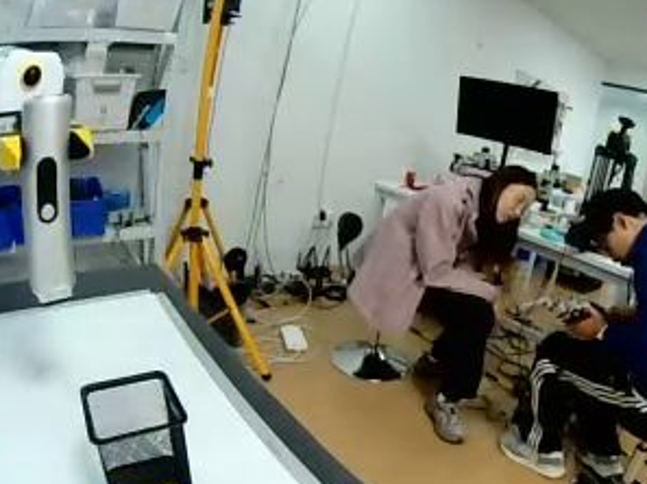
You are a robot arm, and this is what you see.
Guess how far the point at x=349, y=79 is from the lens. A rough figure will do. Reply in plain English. 3.0 m from the camera.
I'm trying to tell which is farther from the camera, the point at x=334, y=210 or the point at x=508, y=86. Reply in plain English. The point at x=334, y=210 sits farther back.
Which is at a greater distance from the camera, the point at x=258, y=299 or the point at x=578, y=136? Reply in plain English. Probably the point at x=578, y=136.
